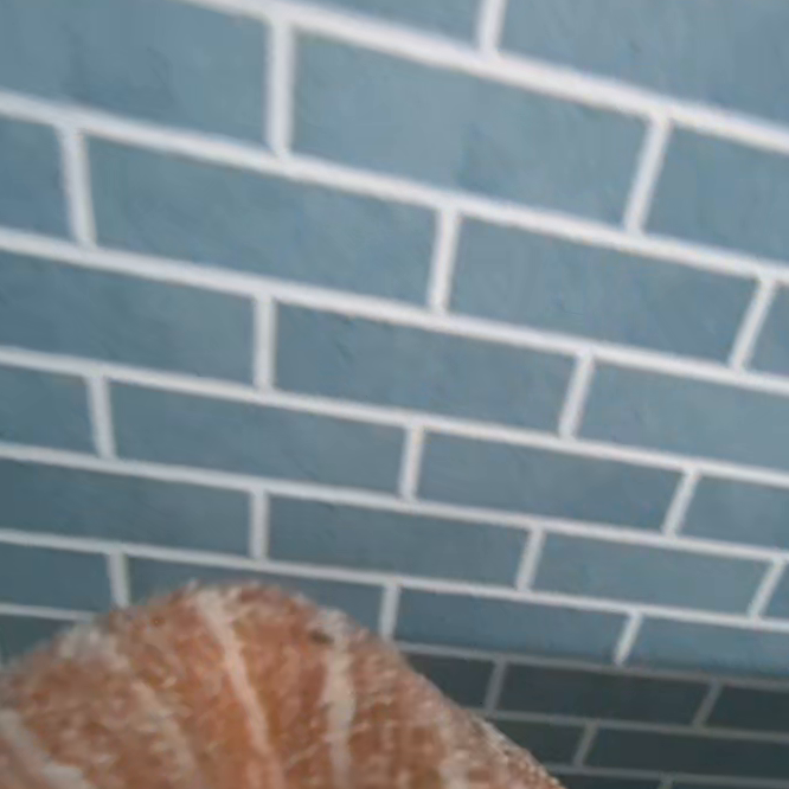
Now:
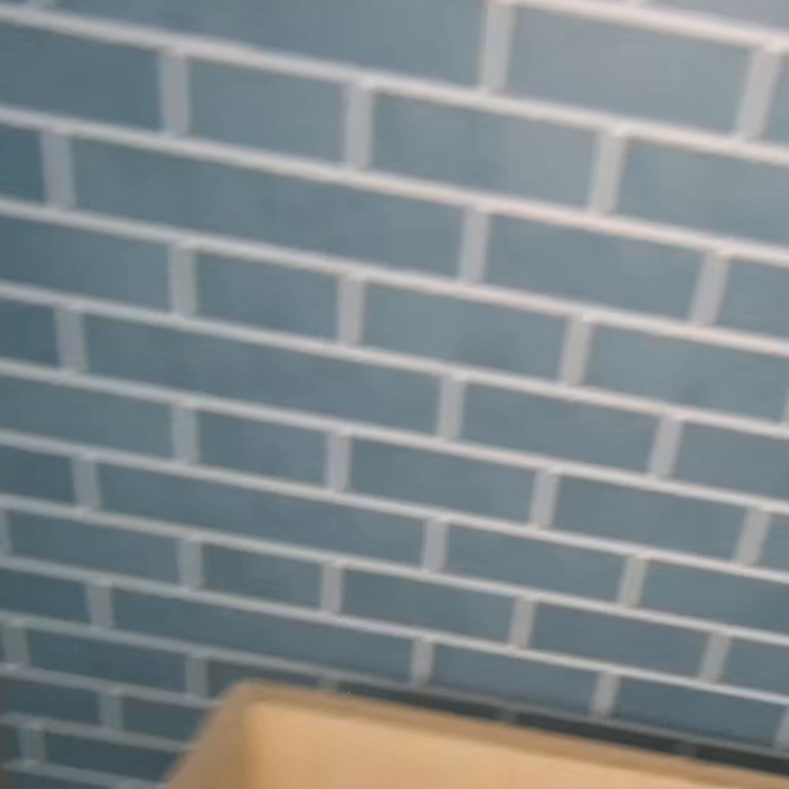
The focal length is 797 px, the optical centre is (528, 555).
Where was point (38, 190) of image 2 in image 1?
out of view
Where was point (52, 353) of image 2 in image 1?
out of view
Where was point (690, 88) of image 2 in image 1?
out of view
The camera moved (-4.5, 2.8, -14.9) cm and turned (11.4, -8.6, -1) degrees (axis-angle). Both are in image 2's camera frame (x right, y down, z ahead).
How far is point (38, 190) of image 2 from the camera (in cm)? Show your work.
Same point in image 1: out of view, so can't triangulate
Estimated depth ≈ 41.6 cm
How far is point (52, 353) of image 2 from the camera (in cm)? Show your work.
Same point in image 1: out of view, so can't triangulate
Estimated depth ≈ 45.2 cm
